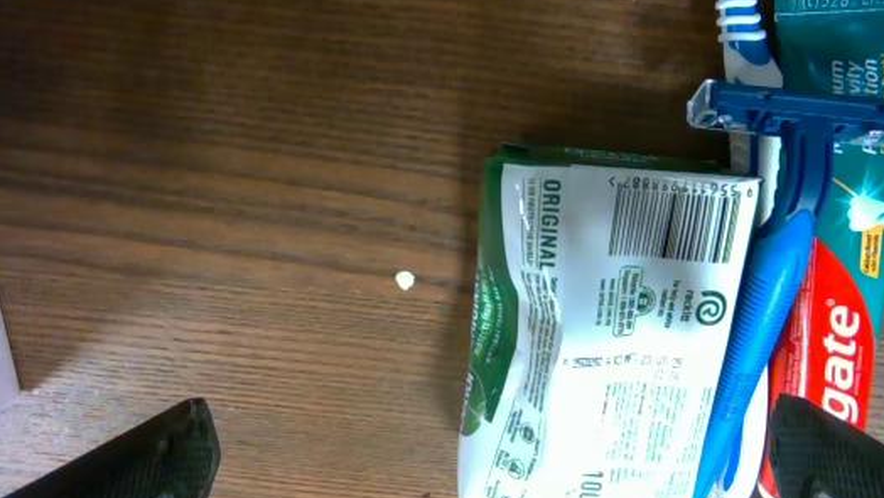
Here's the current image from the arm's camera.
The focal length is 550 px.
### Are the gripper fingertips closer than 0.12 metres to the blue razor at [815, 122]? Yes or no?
Yes.

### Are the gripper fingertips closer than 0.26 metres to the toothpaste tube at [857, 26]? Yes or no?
Yes.

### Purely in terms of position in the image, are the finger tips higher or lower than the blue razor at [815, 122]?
Lower.

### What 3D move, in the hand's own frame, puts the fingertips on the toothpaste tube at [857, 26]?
0.082 metres right, 0.062 metres up, 0.054 metres forward.

